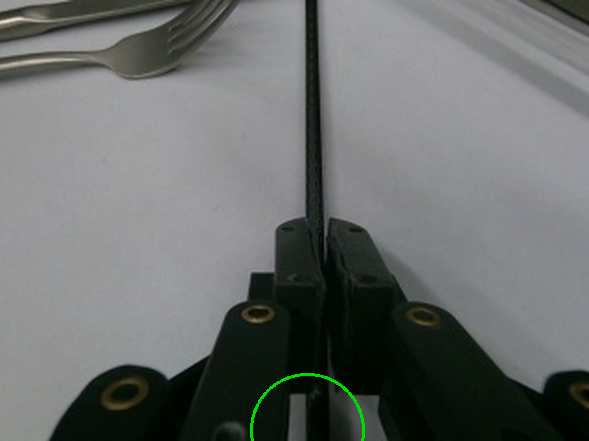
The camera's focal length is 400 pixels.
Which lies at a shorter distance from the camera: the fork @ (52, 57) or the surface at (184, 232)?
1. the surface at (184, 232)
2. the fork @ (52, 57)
1
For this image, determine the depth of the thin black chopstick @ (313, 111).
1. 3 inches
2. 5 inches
2
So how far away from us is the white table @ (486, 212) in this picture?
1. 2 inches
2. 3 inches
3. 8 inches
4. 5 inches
4
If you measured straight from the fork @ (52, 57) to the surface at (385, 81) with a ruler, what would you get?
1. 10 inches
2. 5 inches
2
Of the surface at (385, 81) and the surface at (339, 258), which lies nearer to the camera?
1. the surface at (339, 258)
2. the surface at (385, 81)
1
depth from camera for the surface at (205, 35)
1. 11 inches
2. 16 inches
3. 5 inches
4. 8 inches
3
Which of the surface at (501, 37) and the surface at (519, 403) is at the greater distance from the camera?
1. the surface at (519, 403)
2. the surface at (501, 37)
2
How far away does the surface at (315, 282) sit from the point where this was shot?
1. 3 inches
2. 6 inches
1
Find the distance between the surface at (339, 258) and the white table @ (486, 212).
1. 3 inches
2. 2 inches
2
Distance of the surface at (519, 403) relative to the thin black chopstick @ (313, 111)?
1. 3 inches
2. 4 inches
2
